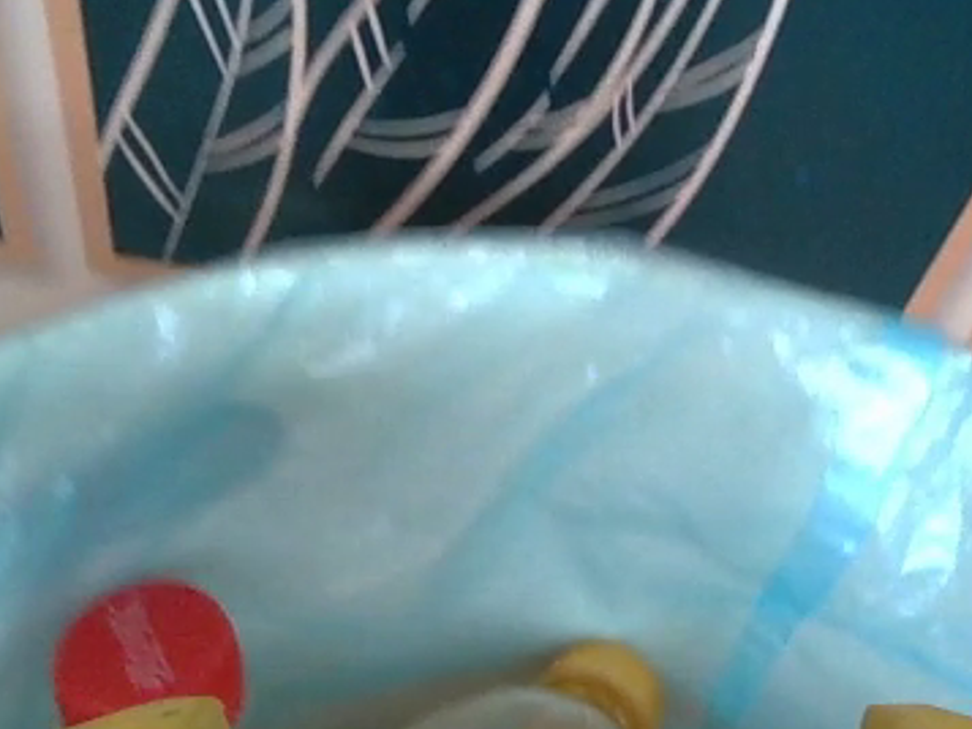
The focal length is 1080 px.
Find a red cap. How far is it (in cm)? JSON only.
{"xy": [156, 640], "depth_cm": 18.2}
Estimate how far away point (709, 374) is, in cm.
18.5
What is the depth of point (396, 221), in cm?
39.9
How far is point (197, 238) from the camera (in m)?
0.409
